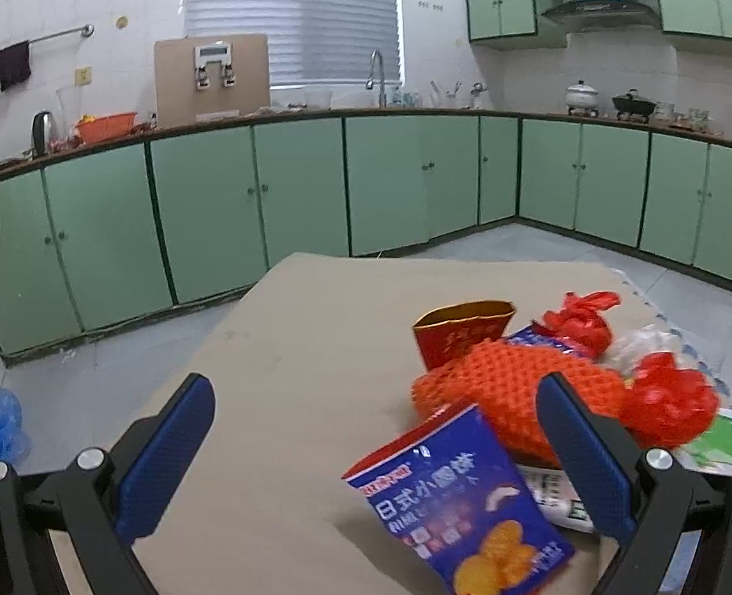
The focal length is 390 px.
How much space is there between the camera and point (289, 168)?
5.264ft

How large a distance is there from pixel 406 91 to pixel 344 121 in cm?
97.4

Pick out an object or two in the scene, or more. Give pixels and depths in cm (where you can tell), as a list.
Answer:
- orange foam net [507,394]
- blue biscuit packet [464,514]: 18.4 cm
- beige table [296,362]: 39.6 cm

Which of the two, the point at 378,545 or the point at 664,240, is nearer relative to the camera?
the point at 378,545

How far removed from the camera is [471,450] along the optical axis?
207 mm

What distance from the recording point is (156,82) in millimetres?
1329

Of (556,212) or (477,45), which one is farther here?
(477,45)

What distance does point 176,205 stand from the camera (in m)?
1.394

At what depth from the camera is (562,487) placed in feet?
0.651

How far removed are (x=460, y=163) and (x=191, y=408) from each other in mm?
2250

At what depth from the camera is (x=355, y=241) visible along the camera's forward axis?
1.917 m

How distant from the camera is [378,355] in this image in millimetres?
400

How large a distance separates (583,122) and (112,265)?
255.1 centimetres

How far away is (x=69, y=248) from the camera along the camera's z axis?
1.192 metres

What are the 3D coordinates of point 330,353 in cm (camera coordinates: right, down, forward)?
(-3.7, 5.8, 40.8)

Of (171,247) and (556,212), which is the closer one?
(171,247)

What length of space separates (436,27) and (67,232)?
2.615m

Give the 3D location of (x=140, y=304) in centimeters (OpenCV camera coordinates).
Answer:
(-93.5, 4.1, 143.9)
